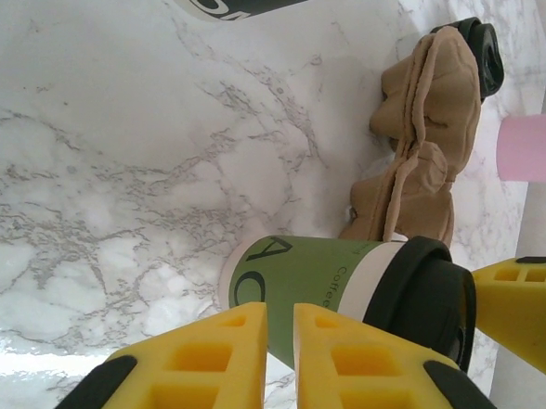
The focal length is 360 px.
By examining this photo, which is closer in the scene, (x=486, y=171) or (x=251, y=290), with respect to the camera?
(x=251, y=290)

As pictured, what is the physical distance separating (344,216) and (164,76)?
7.02 inches

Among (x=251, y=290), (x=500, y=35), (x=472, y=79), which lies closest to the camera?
(x=251, y=290)

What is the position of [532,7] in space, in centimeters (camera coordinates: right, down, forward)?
(45.5, -34.5, 62.8)

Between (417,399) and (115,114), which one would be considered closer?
(417,399)

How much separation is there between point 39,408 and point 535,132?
0.641 m

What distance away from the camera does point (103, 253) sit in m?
0.173

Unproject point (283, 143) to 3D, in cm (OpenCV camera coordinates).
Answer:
(0.7, -4.1, 24.7)

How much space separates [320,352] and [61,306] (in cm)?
14.2

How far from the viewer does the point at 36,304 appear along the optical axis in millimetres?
156

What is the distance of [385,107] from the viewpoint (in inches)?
11.87

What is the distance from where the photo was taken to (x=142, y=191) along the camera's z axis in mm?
183

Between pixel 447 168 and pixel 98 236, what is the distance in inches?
10.28

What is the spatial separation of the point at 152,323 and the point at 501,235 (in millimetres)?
621

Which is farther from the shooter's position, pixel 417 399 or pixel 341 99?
pixel 341 99

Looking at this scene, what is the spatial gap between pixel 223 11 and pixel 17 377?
0.190 m

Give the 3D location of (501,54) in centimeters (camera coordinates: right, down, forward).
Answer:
(34.3, -22.5, 53.6)

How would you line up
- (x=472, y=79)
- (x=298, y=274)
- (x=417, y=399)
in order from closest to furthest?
1. (x=417, y=399)
2. (x=298, y=274)
3. (x=472, y=79)

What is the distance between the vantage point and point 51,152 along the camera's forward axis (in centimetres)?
15.5

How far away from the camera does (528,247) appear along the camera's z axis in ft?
2.358

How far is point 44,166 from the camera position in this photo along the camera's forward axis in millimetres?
154

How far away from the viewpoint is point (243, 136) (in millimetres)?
224

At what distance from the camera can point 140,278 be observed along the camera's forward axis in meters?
0.186
